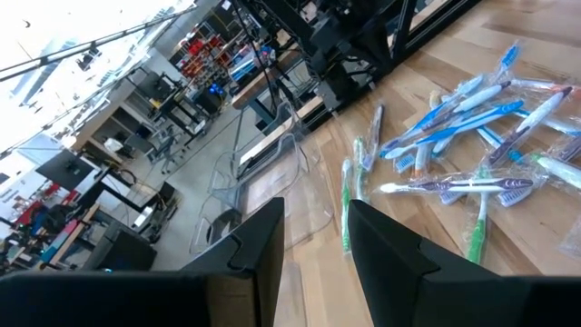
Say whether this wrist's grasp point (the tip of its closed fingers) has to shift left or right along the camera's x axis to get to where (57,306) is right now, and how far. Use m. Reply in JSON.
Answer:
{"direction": "left", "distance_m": 0.038}

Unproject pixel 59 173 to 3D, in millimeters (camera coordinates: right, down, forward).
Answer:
(-2882, 98, 3593)

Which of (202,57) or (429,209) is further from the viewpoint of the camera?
(202,57)

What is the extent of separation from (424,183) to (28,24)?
5911 millimetres

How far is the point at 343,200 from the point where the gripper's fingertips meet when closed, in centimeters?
38.1

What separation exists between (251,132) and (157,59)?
306.6 cm

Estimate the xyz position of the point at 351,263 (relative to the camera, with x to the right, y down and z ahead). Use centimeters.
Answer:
(8.1, 13.4, 40.2)

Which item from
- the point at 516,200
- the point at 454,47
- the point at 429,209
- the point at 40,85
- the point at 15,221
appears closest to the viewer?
the point at 516,200

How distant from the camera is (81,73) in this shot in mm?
5172

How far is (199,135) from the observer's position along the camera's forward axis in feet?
20.123

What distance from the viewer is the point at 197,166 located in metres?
4.954

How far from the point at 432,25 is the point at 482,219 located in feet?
1.689

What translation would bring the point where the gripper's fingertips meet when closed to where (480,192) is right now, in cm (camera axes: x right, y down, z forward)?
(19.5, 0.9, 20.8)

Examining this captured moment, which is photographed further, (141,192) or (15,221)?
(141,192)

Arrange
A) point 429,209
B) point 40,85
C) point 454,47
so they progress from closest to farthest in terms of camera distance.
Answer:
point 429,209 < point 454,47 < point 40,85

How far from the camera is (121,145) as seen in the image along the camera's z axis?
5691 millimetres

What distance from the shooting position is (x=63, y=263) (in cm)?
324.8

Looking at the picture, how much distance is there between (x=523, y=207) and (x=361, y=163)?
9.75 inches

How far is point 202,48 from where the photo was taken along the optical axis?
5.702 m

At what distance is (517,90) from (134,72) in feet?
21.101

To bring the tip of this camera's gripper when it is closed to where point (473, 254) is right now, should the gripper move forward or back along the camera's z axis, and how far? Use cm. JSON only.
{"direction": "forward", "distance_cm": 18.9}

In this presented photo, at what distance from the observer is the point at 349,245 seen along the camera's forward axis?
1.384 ft

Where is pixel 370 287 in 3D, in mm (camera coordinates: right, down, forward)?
(23, 35, 85)

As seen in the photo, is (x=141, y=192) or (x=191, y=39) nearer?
(x=141, y=192)

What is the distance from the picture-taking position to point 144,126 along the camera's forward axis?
19.166ft

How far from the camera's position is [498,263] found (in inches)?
11.09

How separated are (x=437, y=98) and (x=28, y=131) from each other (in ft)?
19.434
